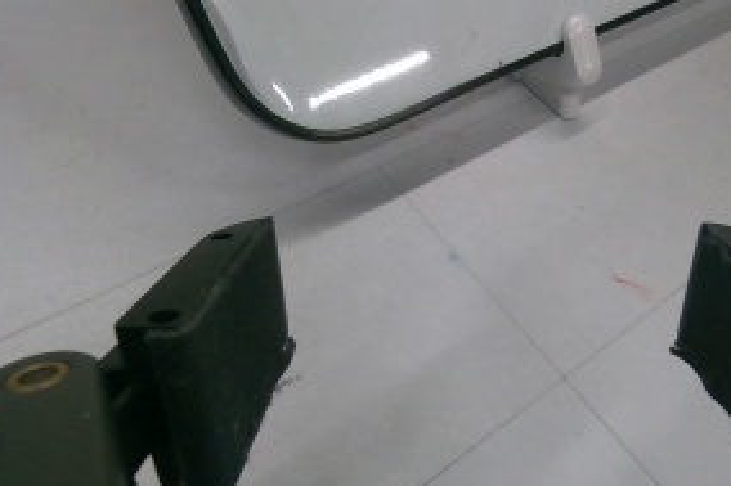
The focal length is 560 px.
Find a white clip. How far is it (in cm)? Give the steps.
Location: (554, 78)
Edge pixels: (544, 99), (595, 42)
Size in pixels = √((595 - 544)² + (99 - 42)²) = 76 px
Actual size ≈ 2.7 cm
Distance from the camera = focal length · actual size / size in pixels = 560 · 2.7 / 76 = 19.9 cm
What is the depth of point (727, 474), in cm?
15.1
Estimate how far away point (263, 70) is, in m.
0.139
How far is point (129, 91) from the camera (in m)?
0.190
